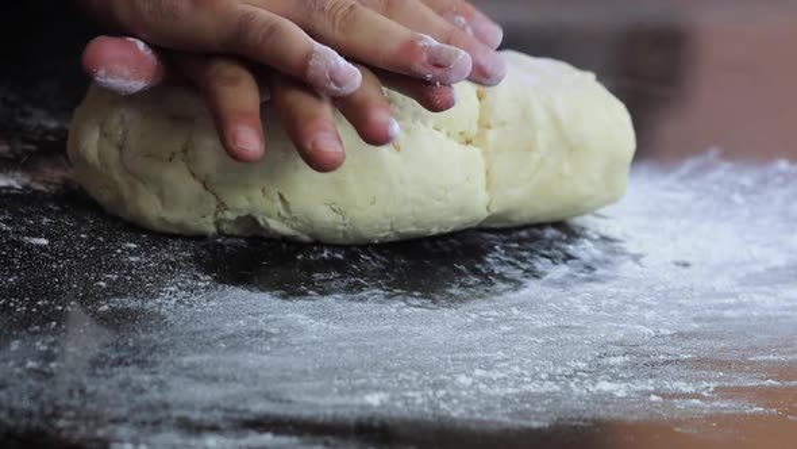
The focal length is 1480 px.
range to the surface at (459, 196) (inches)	24.0
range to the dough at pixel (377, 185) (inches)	23.3
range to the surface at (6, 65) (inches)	31.5
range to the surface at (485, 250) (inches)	24.7
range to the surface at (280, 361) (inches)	20.1
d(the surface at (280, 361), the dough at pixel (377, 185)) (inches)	4.2
